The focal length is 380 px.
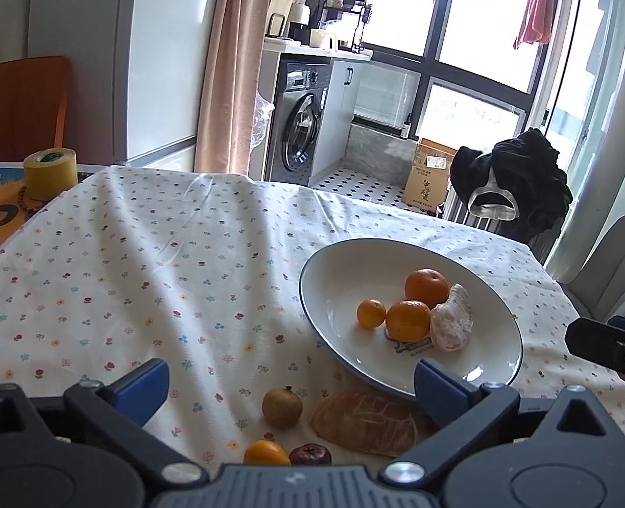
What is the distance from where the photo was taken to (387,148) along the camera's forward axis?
9.250 feet

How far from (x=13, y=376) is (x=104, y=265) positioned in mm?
152

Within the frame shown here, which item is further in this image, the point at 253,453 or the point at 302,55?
the point at 302,55

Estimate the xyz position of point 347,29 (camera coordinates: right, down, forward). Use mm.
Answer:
(277, -1668, 2456)

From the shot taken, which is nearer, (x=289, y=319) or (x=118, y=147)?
(x=289, y=319)

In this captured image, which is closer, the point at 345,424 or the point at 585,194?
the point at 345,424

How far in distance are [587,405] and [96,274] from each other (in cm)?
37.0

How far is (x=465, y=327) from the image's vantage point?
32.2 cm

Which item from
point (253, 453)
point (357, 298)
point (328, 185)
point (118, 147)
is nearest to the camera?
point (253, 453)

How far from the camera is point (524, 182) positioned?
3.607 ft

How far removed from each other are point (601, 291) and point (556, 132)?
111.5 centimetres

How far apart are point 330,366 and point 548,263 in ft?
4.36

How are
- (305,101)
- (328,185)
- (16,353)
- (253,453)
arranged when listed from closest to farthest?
(253,453) → (16,353) → (305,101) → (328,185)

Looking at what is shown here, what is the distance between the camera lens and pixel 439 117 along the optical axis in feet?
8.77

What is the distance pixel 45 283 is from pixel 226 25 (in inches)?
42.54

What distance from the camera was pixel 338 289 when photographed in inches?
13.73

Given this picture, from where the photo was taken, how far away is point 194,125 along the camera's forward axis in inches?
46.35

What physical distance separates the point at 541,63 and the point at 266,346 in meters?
2.84

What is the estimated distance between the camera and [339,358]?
0.815 ft

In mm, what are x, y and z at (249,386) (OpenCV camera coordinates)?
(-44, 94, 256)

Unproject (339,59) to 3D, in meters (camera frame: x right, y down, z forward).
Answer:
(0.175, -1.190, 2.104)

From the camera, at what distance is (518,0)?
1.92m

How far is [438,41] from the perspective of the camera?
2.35 meters
